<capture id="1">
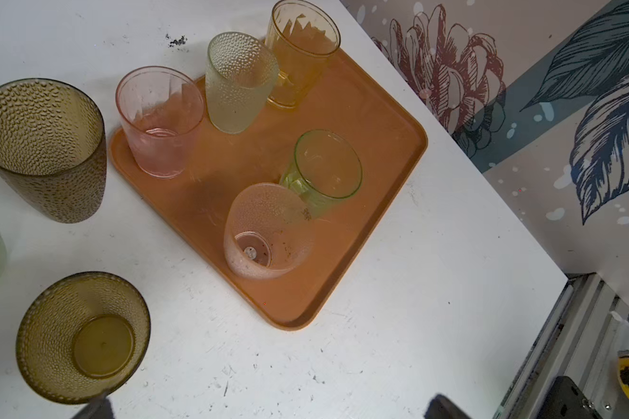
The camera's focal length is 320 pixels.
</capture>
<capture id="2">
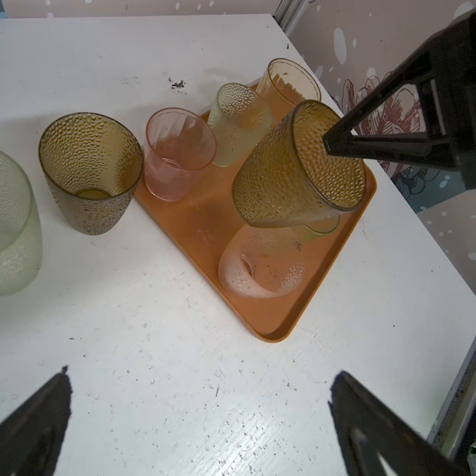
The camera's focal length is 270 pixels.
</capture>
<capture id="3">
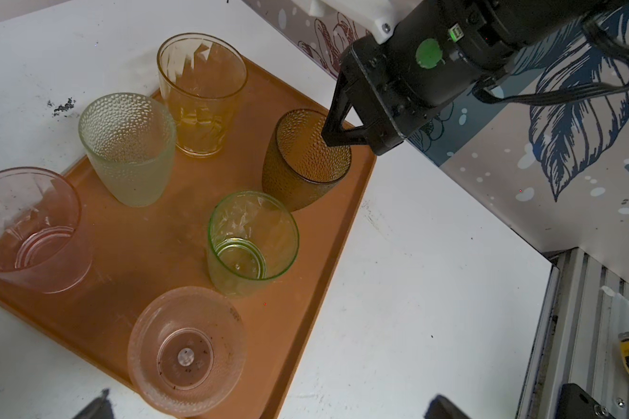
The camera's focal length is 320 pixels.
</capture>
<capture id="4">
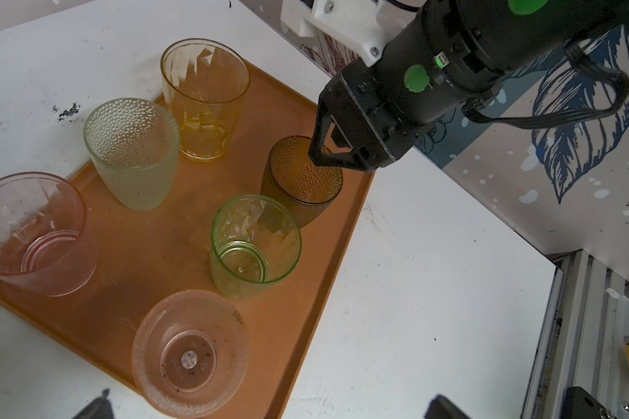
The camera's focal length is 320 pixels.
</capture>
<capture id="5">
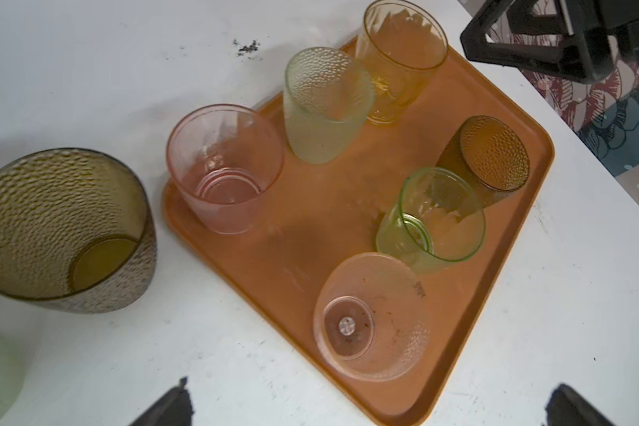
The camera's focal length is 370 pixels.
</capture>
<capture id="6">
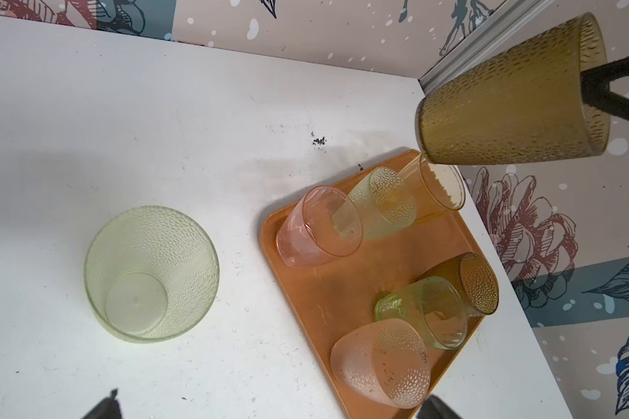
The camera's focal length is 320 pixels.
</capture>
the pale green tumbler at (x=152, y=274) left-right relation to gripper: Left.
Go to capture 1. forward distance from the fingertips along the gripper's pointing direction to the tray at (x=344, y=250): 10 in.
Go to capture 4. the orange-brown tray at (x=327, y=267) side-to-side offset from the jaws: Right 3 in.
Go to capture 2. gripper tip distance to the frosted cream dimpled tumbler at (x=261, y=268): 7 in.
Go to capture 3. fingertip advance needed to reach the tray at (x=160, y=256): 8 in.
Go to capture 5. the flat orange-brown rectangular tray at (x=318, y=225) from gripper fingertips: 9 in.
